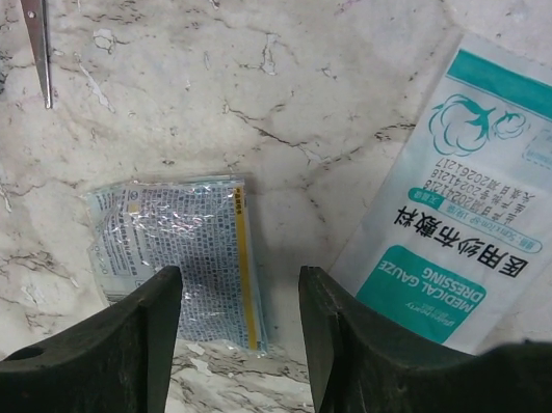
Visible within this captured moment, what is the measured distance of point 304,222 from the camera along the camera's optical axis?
0.15 metres

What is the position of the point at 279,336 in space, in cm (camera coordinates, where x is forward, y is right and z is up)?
(17.1, 0.1, -5.5)

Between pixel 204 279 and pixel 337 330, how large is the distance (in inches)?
3.05

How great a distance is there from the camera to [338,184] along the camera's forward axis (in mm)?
138

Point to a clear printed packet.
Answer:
(184,256)

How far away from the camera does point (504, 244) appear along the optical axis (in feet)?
0.43

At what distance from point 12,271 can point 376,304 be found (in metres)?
0.18

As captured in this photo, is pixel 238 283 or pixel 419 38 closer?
pixel 419 38

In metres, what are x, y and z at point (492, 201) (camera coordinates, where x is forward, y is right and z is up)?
(0.126, 0.065, 0.001)

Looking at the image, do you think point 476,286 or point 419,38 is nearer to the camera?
point 419,38

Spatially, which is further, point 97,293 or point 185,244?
point 97,293

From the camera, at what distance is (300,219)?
0.15 metres

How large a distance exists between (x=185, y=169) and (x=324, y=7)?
0.07 metres

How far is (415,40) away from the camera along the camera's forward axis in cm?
11.6

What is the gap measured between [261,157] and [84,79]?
71 millimetres

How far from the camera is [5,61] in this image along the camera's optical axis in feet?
0.50

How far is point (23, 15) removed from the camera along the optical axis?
143 mm

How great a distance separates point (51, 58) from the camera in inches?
5.77
